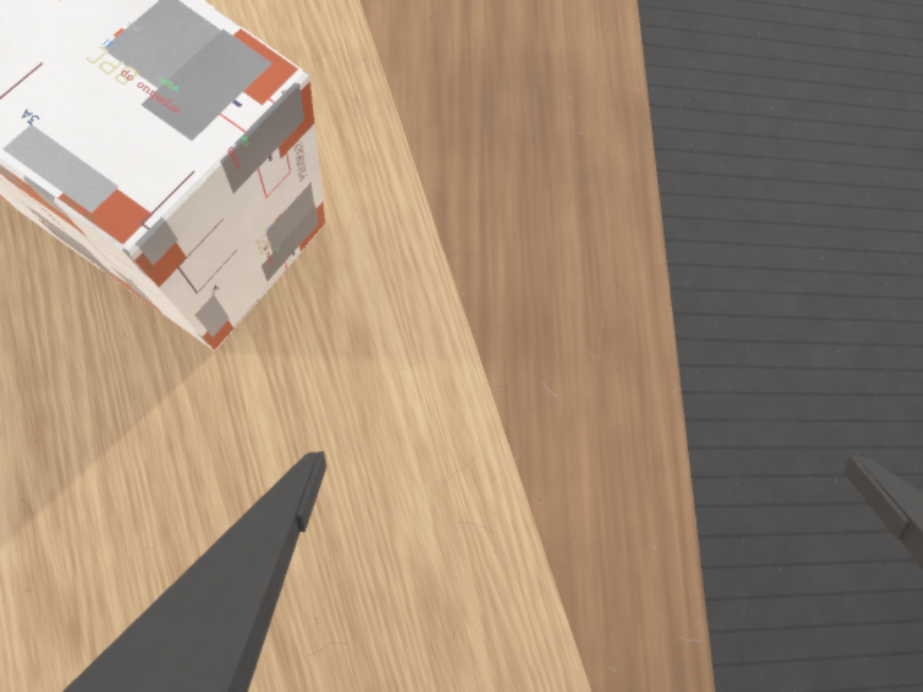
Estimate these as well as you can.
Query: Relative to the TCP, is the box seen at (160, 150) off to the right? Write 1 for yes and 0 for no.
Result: 0
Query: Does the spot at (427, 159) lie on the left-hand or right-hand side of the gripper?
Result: left
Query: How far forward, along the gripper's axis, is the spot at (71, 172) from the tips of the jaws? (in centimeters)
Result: 3.0cm forward.
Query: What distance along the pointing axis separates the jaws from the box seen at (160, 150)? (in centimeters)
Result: It's 3.7cm.
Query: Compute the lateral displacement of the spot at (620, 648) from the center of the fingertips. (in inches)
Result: Roughly 1.0in to the right for the spot at (620, 648).
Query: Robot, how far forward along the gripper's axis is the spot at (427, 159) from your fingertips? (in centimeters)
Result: Looks like 13.6cm.
